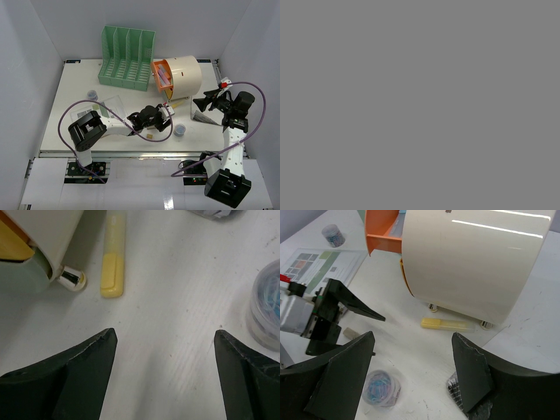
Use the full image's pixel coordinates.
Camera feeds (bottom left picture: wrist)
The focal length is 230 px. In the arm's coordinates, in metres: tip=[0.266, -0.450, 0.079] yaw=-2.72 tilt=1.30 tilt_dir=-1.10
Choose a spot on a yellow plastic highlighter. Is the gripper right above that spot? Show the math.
Yellow plastic highlighter: at (113, 255)
Spot straight below the gripper: (178, 354)
Error right in the picture ≈ -0.066 m
Error up in the picture ≈ 0.103 m
Picture right, in the arm's axes = (cos(yaw), sin(yaw)) = (cos(-2.72), sin(-2.72)) = (-0.912, -0.409)
Picture up, in the arm's axes = (-sin(yaw), cos(yaw)) = (0.409, -0.912)
Move = error right · picture right + error up · picture up = -0.066 · (-0.912, -0.409) + 0.103 · (0.409, -0.912) = (0.102, -0.067) m
New position = tip + move = (0.266, -0.450) + (0.102, -0.067) = (0.368, -0.517) m
Length of the move = √(0.102² + (-0.067)²) = 0.122 m
Lined up (within 0.02 m)? 0.122 ≥ 0.02, so no
